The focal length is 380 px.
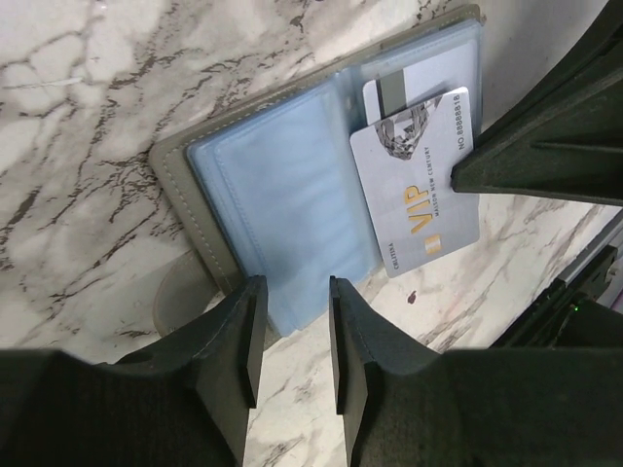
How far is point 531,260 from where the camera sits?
1.067 ft

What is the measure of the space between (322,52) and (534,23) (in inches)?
5.64

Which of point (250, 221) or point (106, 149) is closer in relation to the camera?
point (106, 149)

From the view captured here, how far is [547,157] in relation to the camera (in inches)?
6.45

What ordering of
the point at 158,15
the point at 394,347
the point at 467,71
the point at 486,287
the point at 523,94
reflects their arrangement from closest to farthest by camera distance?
the point at 394,347
the point at 158,15
the point at 467,71
the point at 523,94
the point at 486,287

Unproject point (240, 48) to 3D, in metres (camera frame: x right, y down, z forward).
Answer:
(-0.025, -0.063, 0.126)

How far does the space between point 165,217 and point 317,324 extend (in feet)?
0.331

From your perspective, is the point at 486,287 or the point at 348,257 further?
the point at 486,287

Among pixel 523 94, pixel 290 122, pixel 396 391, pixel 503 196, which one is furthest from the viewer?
pixel 503 196

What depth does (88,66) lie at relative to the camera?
105 mm

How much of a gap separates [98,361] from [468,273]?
0.761ft

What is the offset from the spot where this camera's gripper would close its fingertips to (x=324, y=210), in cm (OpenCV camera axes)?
(1.1, -3.0, 0.8)

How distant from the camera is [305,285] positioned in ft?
0.546

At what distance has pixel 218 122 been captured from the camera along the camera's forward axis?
0.426 ft

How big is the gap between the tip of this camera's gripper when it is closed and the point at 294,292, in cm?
1.6

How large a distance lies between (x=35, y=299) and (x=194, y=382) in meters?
0.089

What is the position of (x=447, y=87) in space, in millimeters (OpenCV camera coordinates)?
(57, -65, 163)

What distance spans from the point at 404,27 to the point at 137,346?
0.555 feet

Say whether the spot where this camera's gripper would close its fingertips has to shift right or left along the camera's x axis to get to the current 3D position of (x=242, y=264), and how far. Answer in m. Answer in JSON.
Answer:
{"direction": "left", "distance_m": 0.021}

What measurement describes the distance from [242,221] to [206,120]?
0.037 m

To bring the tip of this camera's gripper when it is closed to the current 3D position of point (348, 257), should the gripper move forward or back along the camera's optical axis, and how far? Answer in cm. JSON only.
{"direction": "forward", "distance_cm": 2.7}

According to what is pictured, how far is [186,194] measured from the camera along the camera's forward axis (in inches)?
5.16

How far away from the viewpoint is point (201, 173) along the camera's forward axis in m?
0.124

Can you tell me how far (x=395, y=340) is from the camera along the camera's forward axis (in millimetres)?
85

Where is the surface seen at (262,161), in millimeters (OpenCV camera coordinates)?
(-18, -27, 133)

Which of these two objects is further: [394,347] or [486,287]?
[486,287]

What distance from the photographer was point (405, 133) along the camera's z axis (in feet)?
0.521
